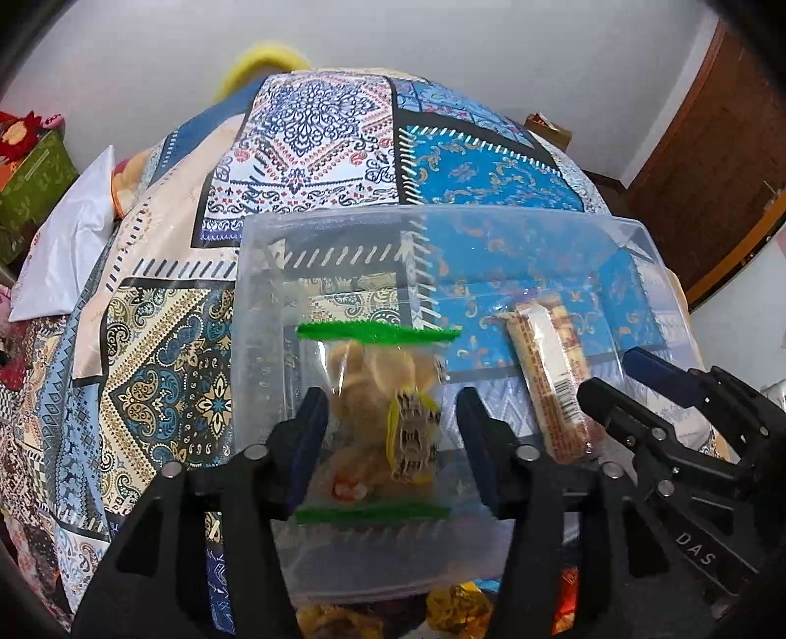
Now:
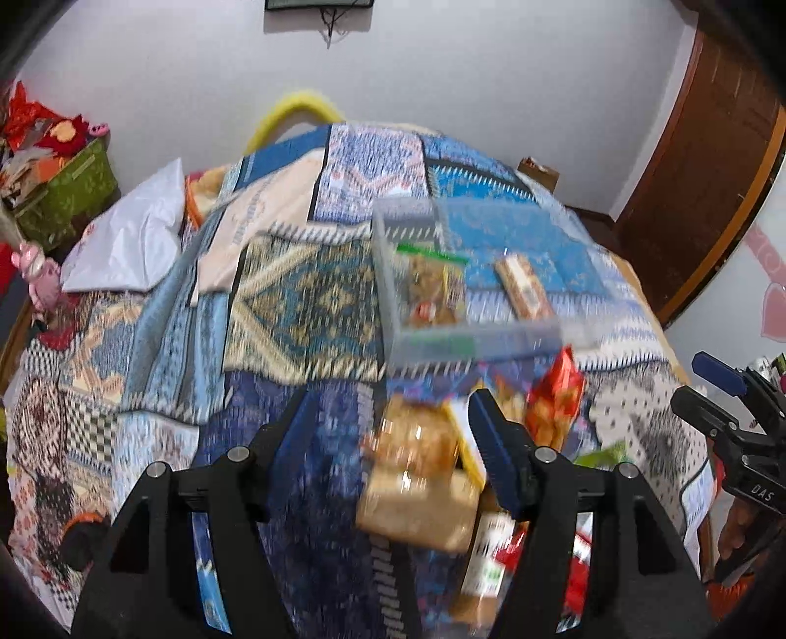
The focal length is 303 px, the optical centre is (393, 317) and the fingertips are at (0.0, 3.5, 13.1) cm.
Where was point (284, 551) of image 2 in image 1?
out of view
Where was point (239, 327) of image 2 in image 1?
[107, 449]
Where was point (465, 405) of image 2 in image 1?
out of view
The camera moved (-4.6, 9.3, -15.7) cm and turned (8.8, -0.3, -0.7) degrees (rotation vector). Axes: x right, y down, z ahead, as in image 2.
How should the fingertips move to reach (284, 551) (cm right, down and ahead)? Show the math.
In image 1: out of view, so can't triangulate
Estimated depth ≈ 14.6 cm
Right of the camera ≈ -7.2 cm
Down from the camera ≈ 15.5 cm
Offset = (right, down, depth) - fingertips = (-7.2, 15.5, 14.6) - (0.0, 3.5, 13.1) = (-7.2, 12.0, 1.5) cm
Would closing now pinch that exact spot? no
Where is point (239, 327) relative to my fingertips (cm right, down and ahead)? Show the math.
In image 1: (107, 449)
Lens distortion: too large to triangulate
Estimated depth ≈ 26.2 cm
Right of the camera ≈ -14.7 cm
Down from the camera ≈ 1.0 cm
Offset = (right, down, depth) - fingertips = (-14.7, 1.0, 26.2) - (0.0, 3.5, 13.1) = (-14.7, -2.5, 13.1) cm
Would closing now pinch that exact spot? no
